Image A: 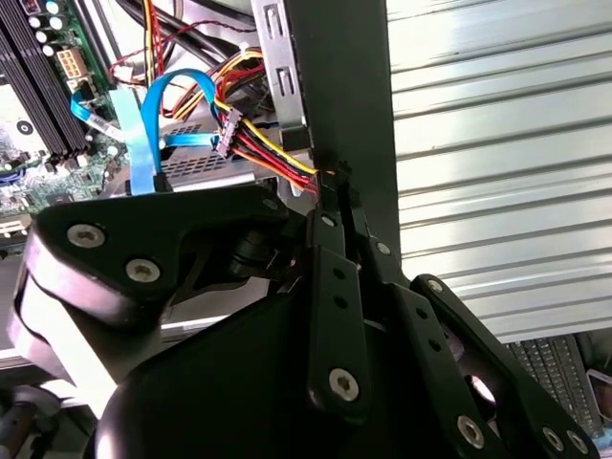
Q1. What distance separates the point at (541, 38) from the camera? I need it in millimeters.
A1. 305 millimetres

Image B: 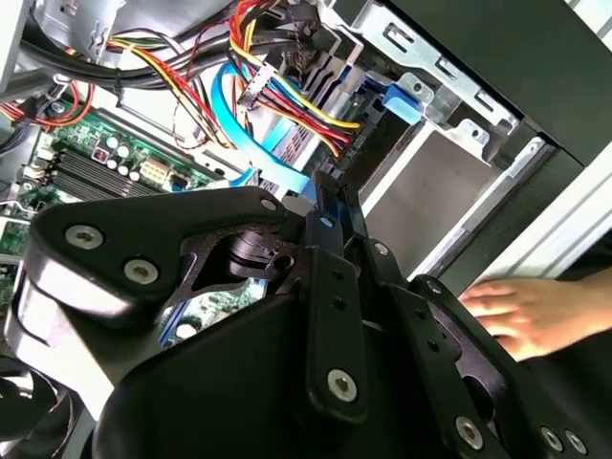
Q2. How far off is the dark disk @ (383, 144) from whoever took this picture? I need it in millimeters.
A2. 171 millimetres

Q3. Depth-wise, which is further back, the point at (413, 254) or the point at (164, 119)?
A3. the point at (164, 119)

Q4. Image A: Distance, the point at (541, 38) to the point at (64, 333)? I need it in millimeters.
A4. 377 millimetres

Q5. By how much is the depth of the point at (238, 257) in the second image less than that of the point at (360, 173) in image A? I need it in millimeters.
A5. 64 millimetres

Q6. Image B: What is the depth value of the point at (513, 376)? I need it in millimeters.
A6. 94 millimetres

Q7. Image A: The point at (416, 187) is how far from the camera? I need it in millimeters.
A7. 376 millimetres

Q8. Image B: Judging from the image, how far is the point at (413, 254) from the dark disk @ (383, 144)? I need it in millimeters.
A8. 88 millimetres

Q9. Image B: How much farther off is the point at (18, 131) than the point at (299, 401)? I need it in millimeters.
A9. 206 millimetres

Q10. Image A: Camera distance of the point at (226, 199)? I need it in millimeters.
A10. 103 millimetres

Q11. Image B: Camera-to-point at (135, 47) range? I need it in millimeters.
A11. 221 millimetres

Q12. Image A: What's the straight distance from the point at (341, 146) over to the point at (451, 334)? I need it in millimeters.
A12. 91 millimetres

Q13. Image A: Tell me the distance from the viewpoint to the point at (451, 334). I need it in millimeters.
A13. 107 millimetres

